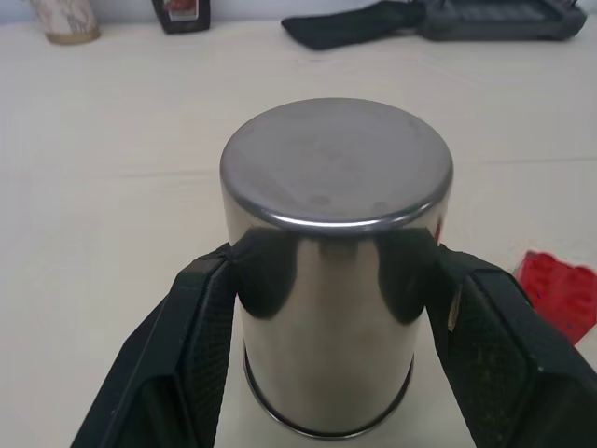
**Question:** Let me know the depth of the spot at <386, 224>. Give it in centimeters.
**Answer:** 7.0 cm

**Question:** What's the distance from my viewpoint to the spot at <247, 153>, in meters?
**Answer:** 0.090 m

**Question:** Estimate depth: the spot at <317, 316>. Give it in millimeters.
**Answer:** 83 mm

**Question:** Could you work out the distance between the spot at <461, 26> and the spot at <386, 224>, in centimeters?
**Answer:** 47.3 cm

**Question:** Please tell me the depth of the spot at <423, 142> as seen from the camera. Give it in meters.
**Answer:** 0.091 m

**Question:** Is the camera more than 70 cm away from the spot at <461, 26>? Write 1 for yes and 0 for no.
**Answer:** 0

